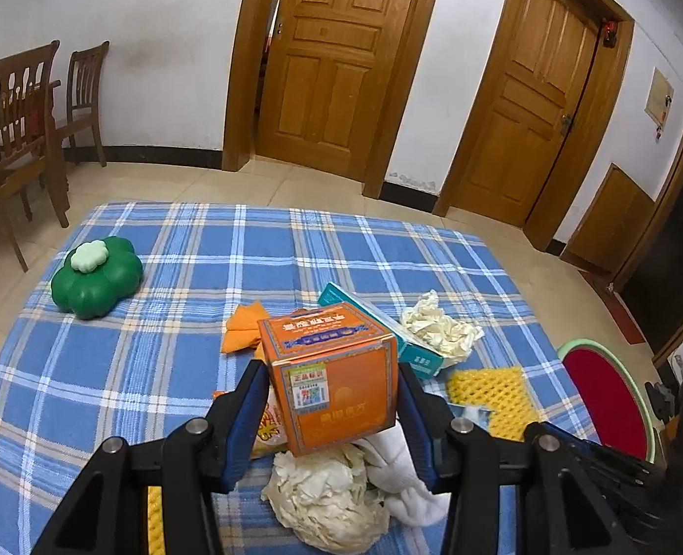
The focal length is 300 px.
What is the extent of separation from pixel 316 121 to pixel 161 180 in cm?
103.3

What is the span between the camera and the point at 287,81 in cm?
163.2

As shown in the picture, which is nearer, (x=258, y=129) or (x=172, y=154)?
(x=172, y=154)

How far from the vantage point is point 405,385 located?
3.96 inches

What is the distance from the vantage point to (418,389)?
96mm

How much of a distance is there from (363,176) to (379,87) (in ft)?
1.983

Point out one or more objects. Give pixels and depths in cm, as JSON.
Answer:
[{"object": "bench", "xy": [150, 358], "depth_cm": 18.4}, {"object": "white cloth", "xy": [402, 482], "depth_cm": 12.6}, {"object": "glossy green flower-shaped toy", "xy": [96, 279], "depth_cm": 19.1}, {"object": "orange carton", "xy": [333, 378], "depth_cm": 9.8}]

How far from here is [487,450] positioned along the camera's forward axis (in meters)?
0.062

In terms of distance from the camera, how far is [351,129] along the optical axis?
1757mm

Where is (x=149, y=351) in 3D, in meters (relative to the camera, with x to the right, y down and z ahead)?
(-0.142, 0.053, 0.188)

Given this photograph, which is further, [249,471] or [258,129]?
[258,129]

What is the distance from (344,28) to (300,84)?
18.56 inches

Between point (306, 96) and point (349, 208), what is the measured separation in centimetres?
82.2

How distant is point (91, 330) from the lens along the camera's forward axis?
182 mm

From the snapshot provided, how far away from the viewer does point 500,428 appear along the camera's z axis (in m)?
0.182

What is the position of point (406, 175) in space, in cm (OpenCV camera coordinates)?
(38.5, -60.5, 170.9)

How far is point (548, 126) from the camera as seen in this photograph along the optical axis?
1566 millimetres

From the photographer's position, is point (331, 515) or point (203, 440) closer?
point (203, 440)
